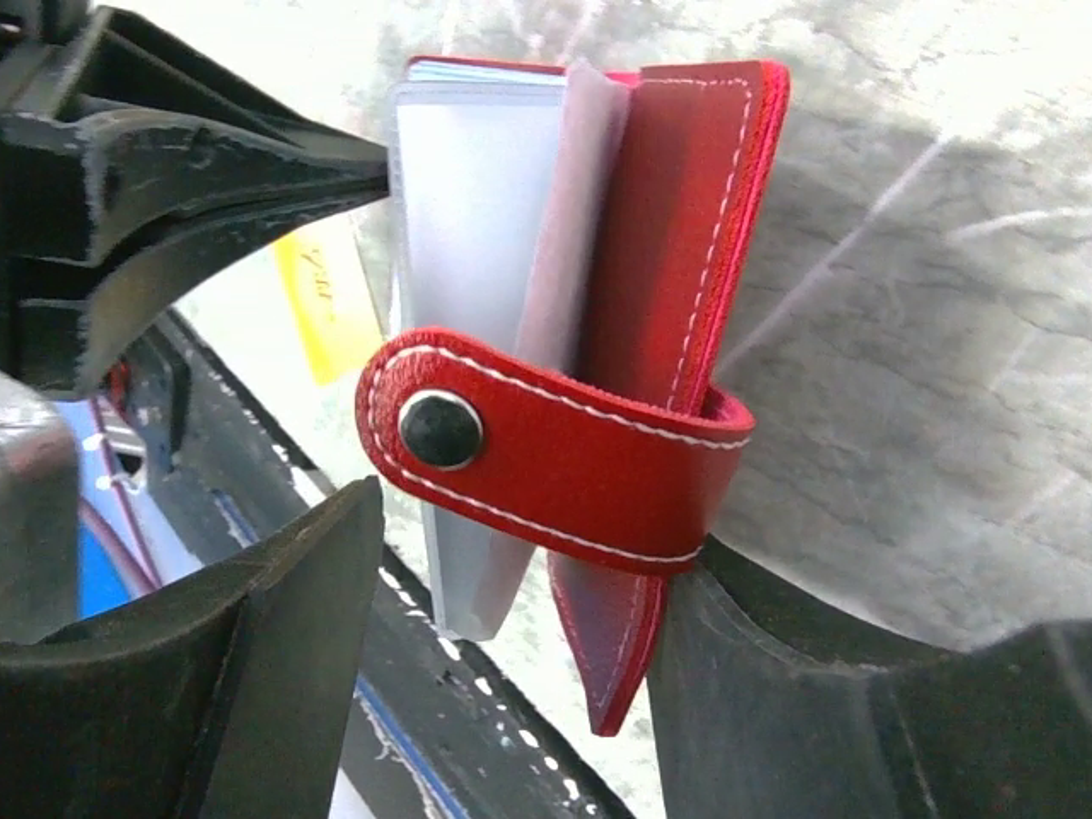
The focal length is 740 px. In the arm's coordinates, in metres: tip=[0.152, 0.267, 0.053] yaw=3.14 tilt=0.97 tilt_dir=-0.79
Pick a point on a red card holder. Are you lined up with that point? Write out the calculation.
Red card holder: at (594, 476)
Going straight down, the gripper lands at: (638, 453)
Gap right in the picture ≈ 0.049 m (measured in the arm's xy plane; from this camera angle, the point appears left of the landing spot)
Gap up in the picture ≈ 0.023 m (measured in the arm's xy plane; from this camera angle, the point appears below the landing spot)
Picture right, in the arm's axes = (cos(yaw), sin(yaw)) = (cos(3.14), sin(3.14)) = (-1.000, 0.002)
Picture up, in the arm's axes = (-sin(yaw), cos(yaw)) = (-0.002, -1.000)
Move = gap right · picture right + gap up · picture up = 0.049 · (-1.000, 0.002) + 0.023 · (-0.002, -1.000) = (-0.049, -0.023) m
Goal = tip + move = (0.152, 0.267) + (-0.049, -0.023) = (0.103, 0.244) m
Length of the move = √((-0.049)² + (-0.023)²) = 0.054 m
Lined up (within 0.02 m)? 0.054 ≥ 0.02, so no
